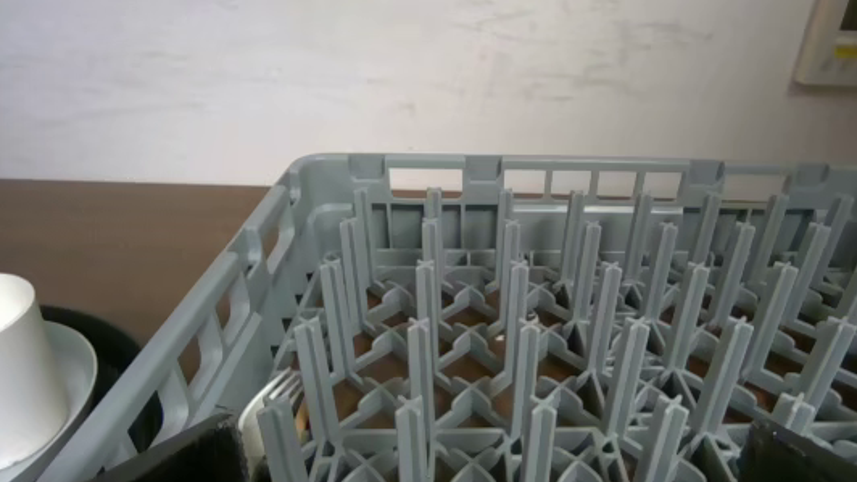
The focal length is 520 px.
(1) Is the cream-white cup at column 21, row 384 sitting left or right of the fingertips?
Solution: Left.
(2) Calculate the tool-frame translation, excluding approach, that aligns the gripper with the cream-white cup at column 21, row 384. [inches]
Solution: Left by 8.7 in / down by 3.4 in.
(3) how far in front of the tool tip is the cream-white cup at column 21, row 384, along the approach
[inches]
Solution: 4.8 in.
